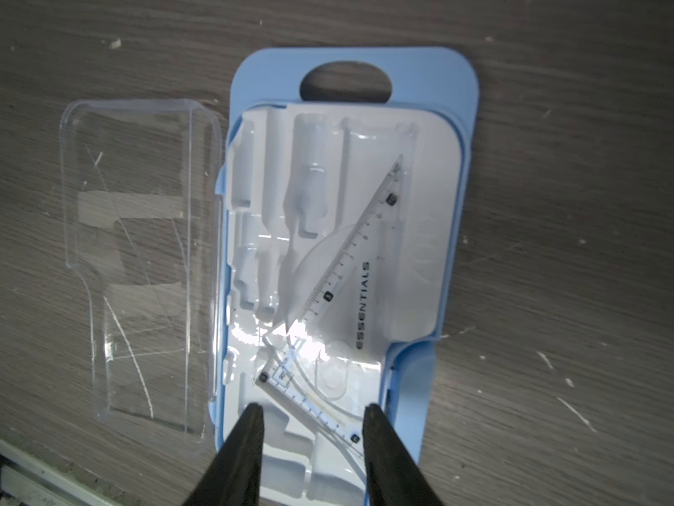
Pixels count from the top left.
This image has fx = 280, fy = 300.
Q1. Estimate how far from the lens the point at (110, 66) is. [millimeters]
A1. approx. 147 millimetres

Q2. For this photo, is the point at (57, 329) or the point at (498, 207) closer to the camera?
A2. the point at (498, 207)

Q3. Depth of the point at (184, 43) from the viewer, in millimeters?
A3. approx. 138 millimetres

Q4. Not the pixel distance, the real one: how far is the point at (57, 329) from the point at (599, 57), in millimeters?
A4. approx. 315 millimetres

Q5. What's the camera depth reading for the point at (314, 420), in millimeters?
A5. approx. 133 millimetres

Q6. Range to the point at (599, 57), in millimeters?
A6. approx. 114 millimetres

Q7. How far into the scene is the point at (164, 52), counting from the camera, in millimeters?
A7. approx. 141 millimetres

